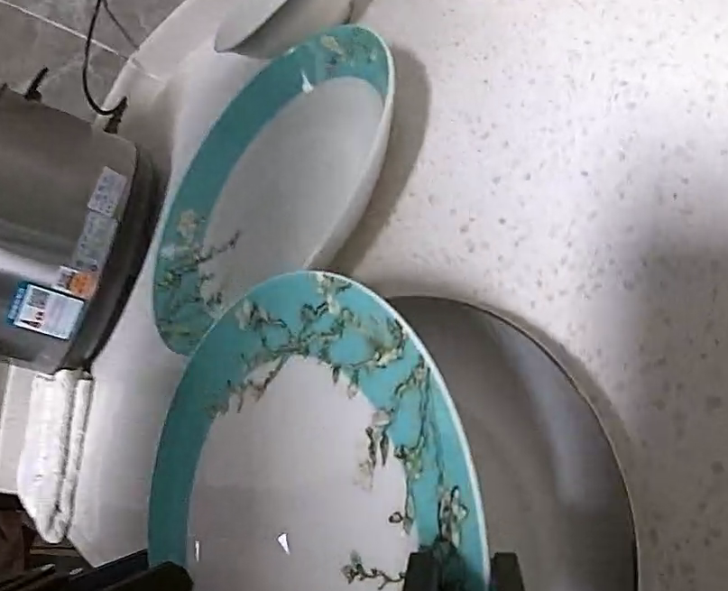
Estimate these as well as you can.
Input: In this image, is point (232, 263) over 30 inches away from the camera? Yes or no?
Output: No.
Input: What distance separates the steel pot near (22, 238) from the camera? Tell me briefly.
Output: It's roughly 15.3 inches from the lens.
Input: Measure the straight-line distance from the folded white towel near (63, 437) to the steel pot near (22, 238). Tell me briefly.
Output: About 7.5 inches, straight-line.
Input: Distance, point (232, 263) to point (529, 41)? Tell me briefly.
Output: The distance is about 8.1 inches.
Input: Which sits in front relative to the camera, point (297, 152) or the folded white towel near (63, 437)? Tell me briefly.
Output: Point (297, 152) is closest.
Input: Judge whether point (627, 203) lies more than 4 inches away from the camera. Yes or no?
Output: Yes.
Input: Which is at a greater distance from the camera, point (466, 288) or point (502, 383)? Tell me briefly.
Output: Point (466, 288) is the farther one.
